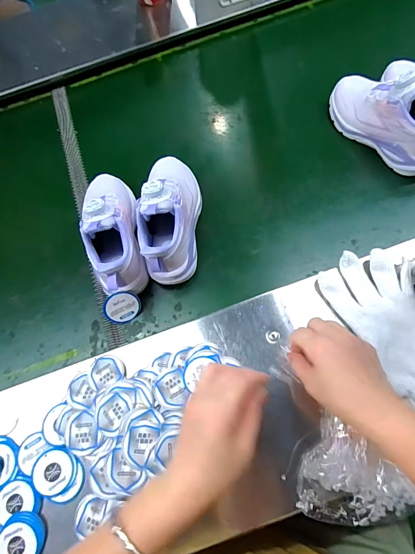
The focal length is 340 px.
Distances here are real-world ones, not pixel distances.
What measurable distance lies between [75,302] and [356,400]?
39.6 centimetres

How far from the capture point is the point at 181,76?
647 millimetres

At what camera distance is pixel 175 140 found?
23.58 inches

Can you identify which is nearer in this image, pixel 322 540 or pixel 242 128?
pixel 322 540

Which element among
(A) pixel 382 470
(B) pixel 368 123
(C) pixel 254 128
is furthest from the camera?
(C) pixel 254 128

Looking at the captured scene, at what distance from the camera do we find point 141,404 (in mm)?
400

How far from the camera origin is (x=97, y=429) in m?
0.396

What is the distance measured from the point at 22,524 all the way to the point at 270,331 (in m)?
0.350

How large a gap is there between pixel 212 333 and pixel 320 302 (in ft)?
0.474

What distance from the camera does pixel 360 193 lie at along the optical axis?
20.36 inches

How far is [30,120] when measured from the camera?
881 mm

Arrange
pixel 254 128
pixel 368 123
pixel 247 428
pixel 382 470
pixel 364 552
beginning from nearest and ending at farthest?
1. pixel 247 428
2. pixel 382 470
3. pixel 364 552
4. pixel 368 123
5. pixel 254 128

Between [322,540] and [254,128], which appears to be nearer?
[322,540]

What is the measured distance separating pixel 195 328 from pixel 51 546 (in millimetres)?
280

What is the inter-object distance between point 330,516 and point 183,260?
329mm

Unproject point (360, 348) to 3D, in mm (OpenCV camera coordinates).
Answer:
(150, 70, 330)

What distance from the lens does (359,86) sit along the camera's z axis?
1.734 feet

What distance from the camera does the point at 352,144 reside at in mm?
560

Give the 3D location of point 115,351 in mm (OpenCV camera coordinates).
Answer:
(-122, 99, 447)

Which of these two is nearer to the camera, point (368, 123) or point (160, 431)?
point (160, 431)

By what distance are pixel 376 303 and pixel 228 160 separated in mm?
322

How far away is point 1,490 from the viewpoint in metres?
0.383

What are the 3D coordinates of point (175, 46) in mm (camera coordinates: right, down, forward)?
(-66, -472, 690)
